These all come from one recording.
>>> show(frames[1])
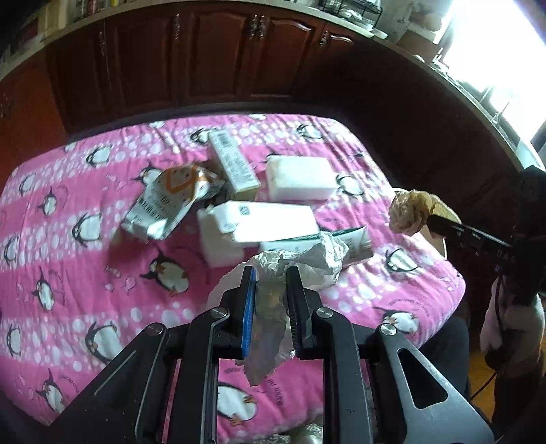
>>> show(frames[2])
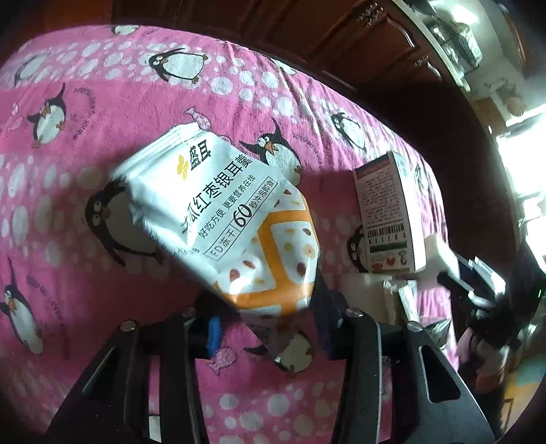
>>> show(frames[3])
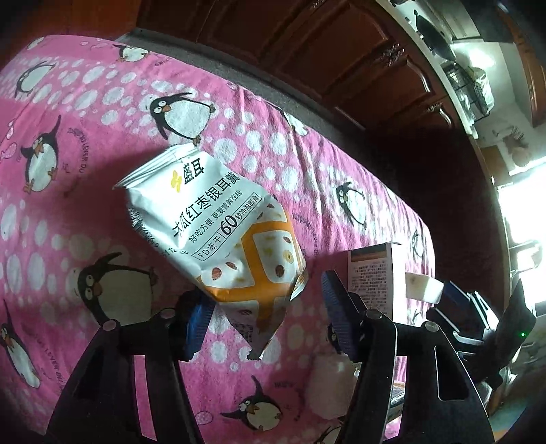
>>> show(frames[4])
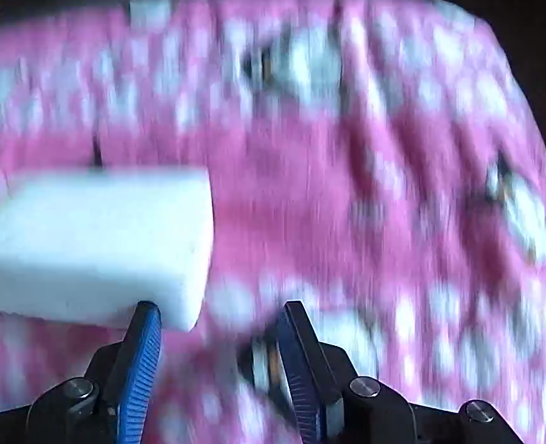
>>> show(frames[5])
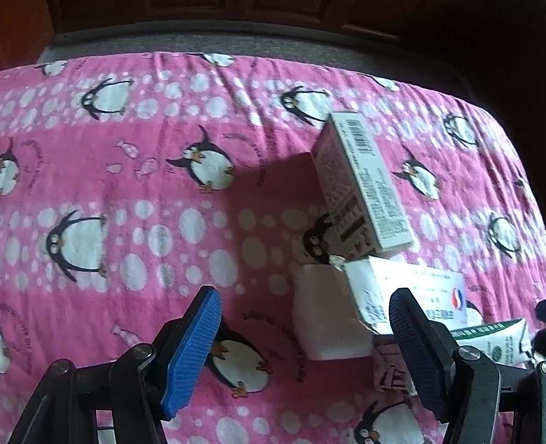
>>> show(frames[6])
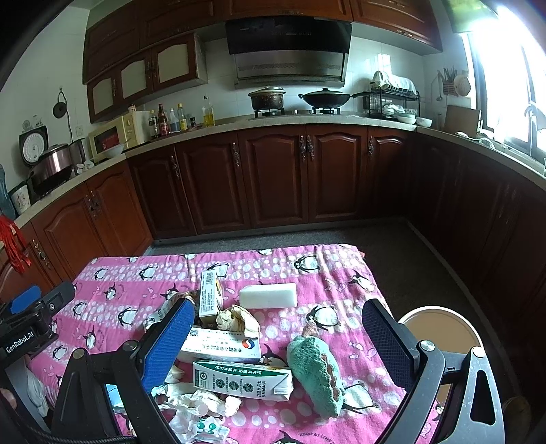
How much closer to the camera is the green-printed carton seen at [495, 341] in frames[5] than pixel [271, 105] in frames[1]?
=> 1147 millimeters
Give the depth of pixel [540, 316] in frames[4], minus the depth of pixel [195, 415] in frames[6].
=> -38 millimeters
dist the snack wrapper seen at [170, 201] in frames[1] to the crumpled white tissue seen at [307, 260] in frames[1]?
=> Approximately 166 millimeters
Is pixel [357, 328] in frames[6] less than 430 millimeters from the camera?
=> Yes
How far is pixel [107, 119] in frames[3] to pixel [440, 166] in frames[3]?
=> Approximately 1633 millimeters
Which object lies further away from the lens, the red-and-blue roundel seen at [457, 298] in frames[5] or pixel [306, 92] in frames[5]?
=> Pixel [306, 92] in frames[5]
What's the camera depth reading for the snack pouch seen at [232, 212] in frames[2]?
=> Approximately 97 millimeters
